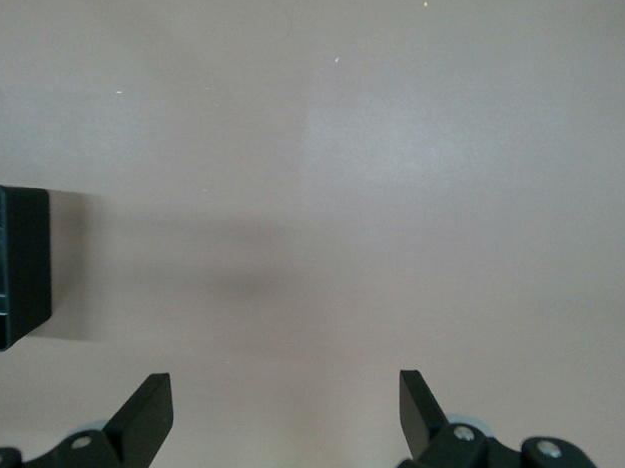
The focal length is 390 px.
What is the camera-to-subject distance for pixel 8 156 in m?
0.618

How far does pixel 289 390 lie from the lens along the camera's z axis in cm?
65.6

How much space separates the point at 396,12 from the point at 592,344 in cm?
61.0

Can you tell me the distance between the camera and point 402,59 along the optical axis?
0.577m

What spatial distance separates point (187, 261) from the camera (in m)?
0.632

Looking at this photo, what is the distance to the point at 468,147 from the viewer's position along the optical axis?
59.1 cm

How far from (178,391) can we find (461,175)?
1.937ft

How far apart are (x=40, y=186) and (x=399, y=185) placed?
1.886 ft

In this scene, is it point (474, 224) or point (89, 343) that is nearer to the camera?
point (474, 224)

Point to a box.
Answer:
(20, 266)

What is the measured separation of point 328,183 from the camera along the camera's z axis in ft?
1.988

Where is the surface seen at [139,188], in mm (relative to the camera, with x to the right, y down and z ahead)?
(-276, -73, 618)

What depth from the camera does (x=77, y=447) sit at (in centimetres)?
10.0

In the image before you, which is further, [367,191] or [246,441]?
[246,441]

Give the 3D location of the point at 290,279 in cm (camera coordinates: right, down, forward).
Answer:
(-3.5, 7.4, 62.9)

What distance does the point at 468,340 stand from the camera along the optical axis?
0.632m

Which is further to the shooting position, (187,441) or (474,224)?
(187,441)

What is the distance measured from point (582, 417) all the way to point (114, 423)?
0.779 metres
